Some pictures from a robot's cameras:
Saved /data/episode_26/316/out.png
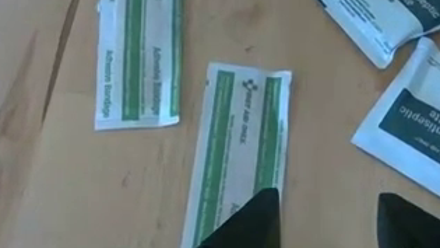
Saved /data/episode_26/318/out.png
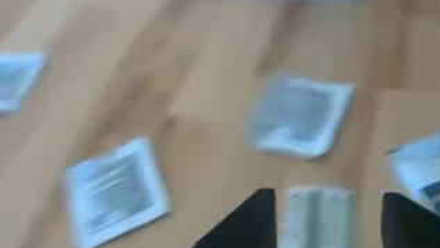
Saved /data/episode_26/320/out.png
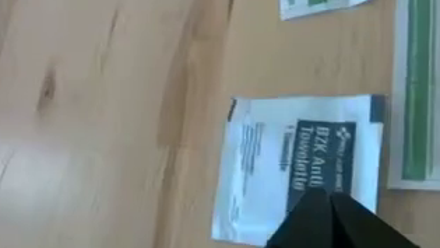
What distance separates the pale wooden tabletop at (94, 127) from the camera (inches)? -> 7.5
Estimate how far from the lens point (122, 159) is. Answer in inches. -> 7.1
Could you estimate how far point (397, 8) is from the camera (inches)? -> 5.6
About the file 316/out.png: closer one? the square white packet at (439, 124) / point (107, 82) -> square white packet at (439, 124)
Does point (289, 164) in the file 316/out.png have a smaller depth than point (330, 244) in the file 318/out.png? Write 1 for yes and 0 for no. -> 1
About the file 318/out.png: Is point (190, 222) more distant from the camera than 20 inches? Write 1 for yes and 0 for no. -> 0
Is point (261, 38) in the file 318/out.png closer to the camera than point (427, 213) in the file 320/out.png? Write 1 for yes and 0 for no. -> 0
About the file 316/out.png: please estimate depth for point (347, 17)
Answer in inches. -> 7.4
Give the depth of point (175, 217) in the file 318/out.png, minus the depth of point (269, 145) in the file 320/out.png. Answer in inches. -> 4.0
